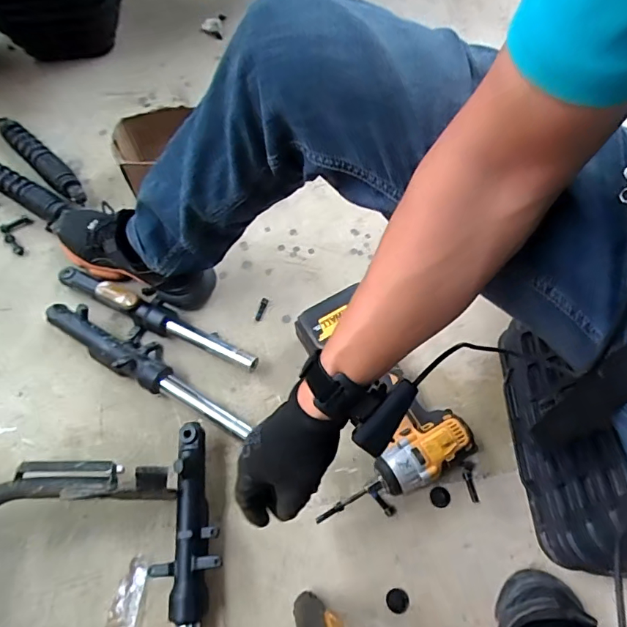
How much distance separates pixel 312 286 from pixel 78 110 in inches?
28.62

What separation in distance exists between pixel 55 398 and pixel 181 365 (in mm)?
183

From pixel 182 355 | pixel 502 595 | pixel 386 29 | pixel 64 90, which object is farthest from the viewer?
pixel 64 90

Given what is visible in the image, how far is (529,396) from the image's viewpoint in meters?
0.549

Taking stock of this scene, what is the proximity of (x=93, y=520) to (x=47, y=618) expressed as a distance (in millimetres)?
109

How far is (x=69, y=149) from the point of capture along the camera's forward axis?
0.898 metres

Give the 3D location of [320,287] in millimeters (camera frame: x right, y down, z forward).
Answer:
(11, -42, 724)

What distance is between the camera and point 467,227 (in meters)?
0.299

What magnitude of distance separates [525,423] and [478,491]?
10.5 centimetres

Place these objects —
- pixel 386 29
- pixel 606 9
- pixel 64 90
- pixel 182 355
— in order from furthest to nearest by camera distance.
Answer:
pixel 64 90
pixel 182 355
pixel 386 29
pixel 606 9

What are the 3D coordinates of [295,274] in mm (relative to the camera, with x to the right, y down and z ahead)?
(-29, -64, 737)

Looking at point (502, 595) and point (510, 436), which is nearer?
point (502, 595)

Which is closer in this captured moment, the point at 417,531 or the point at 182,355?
the point at 417,531

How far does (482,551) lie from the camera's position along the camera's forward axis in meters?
0.542

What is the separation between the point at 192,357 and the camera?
0.676 m

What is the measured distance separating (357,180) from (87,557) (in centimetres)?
54.3

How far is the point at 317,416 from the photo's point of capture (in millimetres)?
362

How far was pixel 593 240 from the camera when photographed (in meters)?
0.323

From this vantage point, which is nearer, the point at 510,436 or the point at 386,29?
the point at 386,29

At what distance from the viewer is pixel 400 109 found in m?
0.338

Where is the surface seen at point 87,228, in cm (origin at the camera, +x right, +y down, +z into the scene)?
(-34.3, -12.8, 68.8)

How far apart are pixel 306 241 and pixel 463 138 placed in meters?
0.499

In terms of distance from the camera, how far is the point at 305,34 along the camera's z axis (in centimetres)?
33.4
